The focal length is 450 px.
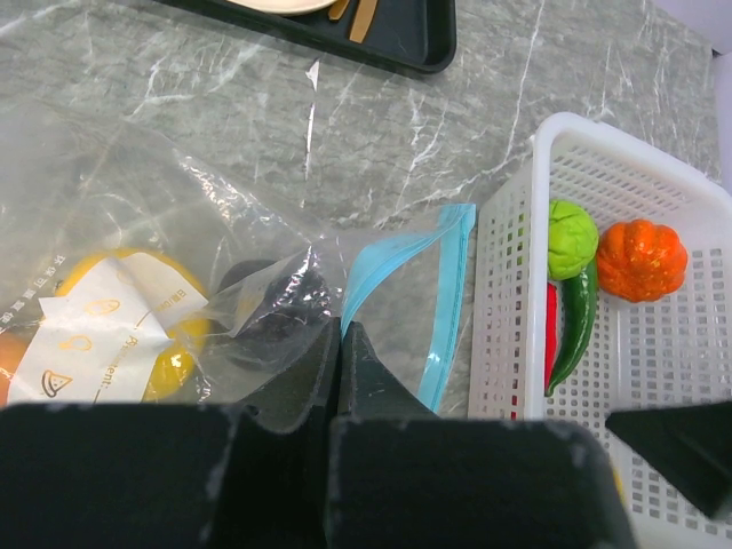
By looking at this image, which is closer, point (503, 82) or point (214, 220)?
point (214, 220)

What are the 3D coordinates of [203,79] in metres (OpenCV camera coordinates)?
(-0.109, -0.134, 0.301)

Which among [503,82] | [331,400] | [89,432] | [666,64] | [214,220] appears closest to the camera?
[89,432]

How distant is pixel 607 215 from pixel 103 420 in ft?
1.528

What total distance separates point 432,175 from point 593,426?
281mm

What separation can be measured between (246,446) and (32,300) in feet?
0.866

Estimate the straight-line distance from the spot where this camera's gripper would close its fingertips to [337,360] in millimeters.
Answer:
37

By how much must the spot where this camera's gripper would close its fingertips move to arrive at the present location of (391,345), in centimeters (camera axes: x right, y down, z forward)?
(2.7, 3.4, 19.2)

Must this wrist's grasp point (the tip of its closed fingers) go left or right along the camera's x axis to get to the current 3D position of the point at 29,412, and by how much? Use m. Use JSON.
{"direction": "left", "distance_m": 0.019}

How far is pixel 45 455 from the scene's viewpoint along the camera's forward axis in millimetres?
31

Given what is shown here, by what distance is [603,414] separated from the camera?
432 millimetres

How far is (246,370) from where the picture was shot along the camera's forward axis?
0.914ft

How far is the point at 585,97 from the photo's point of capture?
1.622 feet

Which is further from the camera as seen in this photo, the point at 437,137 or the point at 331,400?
the point at 437,137

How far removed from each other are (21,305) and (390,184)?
0.837 feet

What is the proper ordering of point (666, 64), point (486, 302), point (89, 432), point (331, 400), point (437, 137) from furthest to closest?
point (666, 64)
point (437, 137)
point (486, 302)
point (331, 400)
point (89, 432)

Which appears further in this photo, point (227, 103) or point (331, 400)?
point (227, 103)

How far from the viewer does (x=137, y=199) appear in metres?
0.273

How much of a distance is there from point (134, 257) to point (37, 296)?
56 mm

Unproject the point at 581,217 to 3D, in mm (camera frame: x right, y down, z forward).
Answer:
(173, -48, 355)

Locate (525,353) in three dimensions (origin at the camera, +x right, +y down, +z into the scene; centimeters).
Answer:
(9.7, 4.6, 27.0)

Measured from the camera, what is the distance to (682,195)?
0.390 m

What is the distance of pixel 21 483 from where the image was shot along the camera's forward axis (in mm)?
30

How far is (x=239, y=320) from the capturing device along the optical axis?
0.277m

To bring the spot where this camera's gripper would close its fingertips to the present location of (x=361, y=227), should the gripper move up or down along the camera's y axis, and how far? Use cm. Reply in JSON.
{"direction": "up", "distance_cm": 5.6}

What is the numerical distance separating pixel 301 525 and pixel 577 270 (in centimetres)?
34.9

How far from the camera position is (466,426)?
0.107 feet
